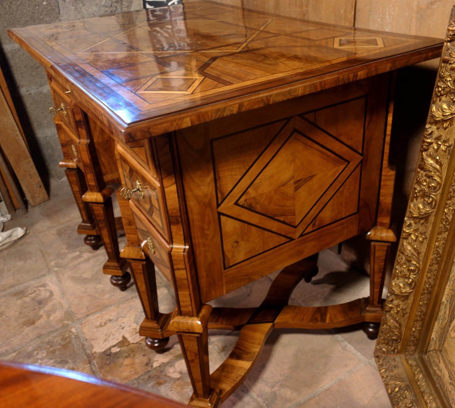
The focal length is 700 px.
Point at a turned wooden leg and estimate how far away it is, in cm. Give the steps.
Pixel: (376, 287)
Opposite edges: (371, 338), (380, 241)
Size in pixels = sqrt((380 - 371)^2 + (338 - 241)^2) = 97 px
Physical size ≈ 28.9 cm
Distance from the camera = focal length * physical size / size in pixels = 700 * 28.9 / 97 = 208.6 cm
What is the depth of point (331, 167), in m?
1.830
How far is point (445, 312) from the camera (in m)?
1.650
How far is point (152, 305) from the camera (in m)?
2.151
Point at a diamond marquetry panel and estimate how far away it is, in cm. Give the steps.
Pixel: (288, 179)
Opposite edges: (218, 206), (361, 143)
Size in pixels = sqrt((361 - 218)^2 + (206 - 143)^2) = 156 px
Physical size ≈ 39.5 cm
Distance from the camera = focal length * physical size / size in pixels = 700 * 39.5 / 156 = 177.2 cm
